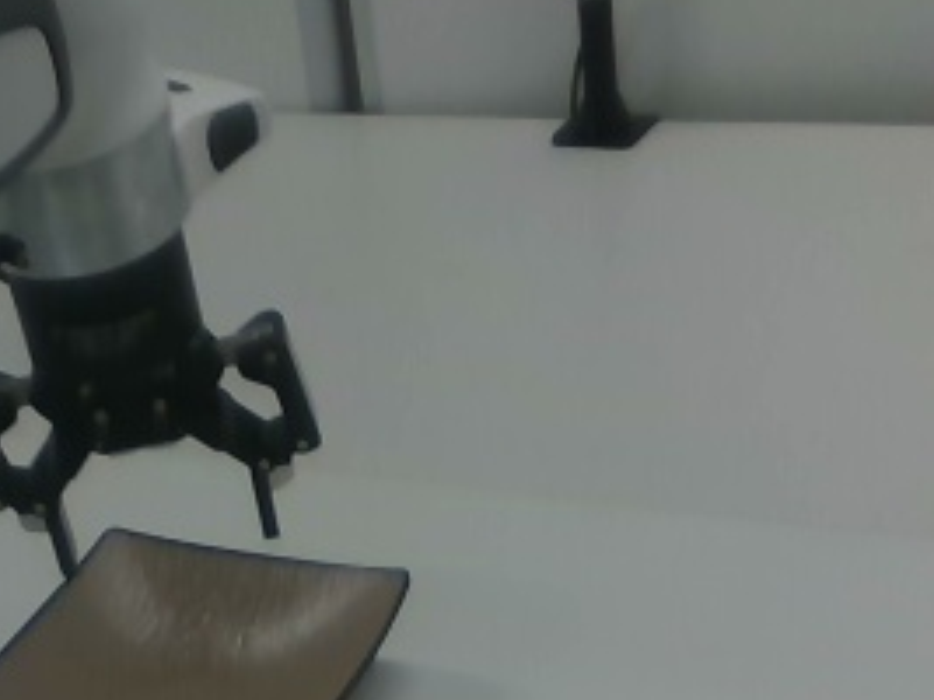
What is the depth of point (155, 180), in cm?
81.3
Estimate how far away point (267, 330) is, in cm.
88.8
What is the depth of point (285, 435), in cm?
90.9
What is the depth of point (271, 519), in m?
0.939
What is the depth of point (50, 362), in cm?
86.3
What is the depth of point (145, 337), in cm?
85.0
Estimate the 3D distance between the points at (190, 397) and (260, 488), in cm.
5.8
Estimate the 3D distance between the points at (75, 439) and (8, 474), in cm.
4.6
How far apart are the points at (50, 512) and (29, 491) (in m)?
0.016
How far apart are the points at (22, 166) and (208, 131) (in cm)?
8.7
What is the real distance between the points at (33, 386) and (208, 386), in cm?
7.4
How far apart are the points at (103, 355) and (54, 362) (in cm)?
2.3
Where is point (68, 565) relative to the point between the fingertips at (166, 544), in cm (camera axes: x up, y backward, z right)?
-0.9, 0.8, -4.4
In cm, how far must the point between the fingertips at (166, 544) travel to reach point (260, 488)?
5.7
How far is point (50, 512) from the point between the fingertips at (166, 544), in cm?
5.8
